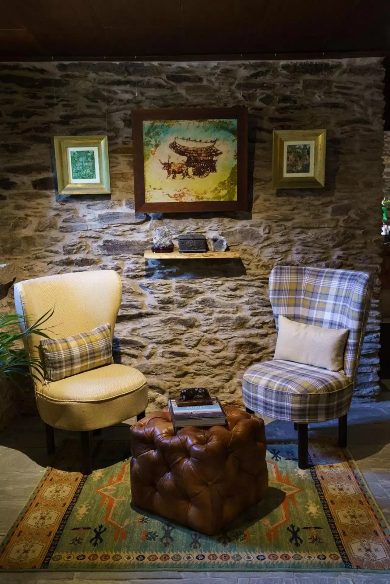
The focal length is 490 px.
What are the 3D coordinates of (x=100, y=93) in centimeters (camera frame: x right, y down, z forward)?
(-70, -147, 366)

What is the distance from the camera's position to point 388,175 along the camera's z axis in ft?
17.8

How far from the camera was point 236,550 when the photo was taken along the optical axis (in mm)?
2266

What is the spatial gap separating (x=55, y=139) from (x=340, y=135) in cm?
213

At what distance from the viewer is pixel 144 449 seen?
8.26ft

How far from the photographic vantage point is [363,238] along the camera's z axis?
384 centimetres

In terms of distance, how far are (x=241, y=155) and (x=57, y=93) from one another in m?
1.44

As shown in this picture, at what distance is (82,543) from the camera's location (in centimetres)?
233

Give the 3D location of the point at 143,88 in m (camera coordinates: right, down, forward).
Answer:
(-0.38, -1.51, 3.66)

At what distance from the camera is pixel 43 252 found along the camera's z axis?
3.83 meters

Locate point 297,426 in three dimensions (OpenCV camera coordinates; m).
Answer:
(0.71, 0.93, 3.43)

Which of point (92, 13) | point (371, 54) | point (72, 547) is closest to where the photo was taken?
point (72, 547)

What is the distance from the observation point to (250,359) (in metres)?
3.92

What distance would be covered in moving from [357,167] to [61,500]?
3.05 m

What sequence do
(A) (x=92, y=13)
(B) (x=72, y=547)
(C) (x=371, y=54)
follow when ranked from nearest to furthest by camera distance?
(B) (x=72, y=547)
(A) (x=92, y=13)
(C) (x=371, y=54)

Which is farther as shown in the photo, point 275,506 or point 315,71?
point 315,71

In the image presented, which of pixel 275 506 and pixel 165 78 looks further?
pixel 165 78

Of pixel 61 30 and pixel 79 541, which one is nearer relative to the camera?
pixel 79 541

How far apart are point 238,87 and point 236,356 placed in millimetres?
2044

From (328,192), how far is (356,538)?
2426 mm

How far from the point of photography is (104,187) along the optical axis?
147 inches

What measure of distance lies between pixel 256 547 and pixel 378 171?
2.80m

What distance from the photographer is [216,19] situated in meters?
2.96
